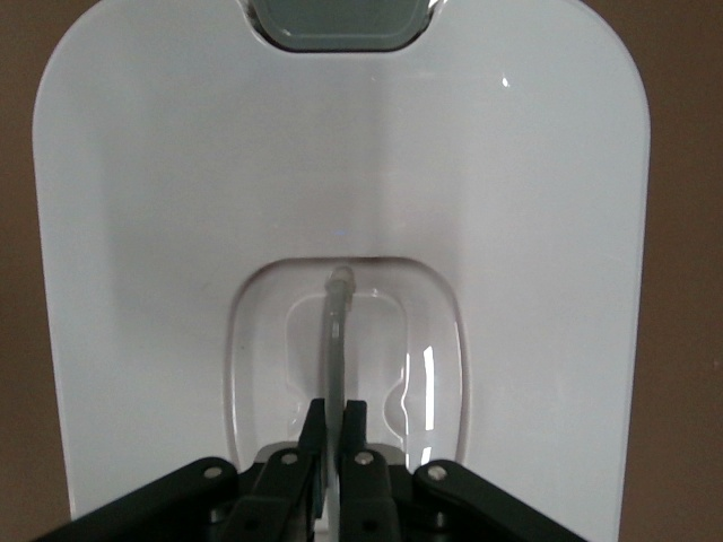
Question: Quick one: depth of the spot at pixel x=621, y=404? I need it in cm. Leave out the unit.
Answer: 18.1

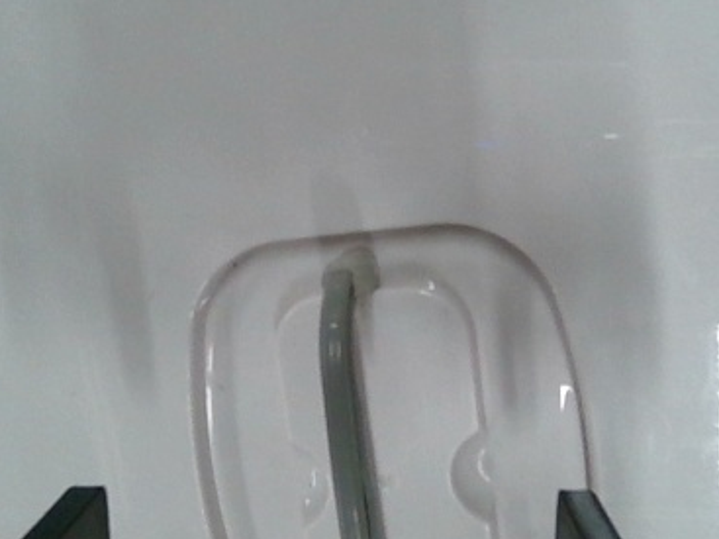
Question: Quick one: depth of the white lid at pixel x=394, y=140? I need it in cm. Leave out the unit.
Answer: 16.7

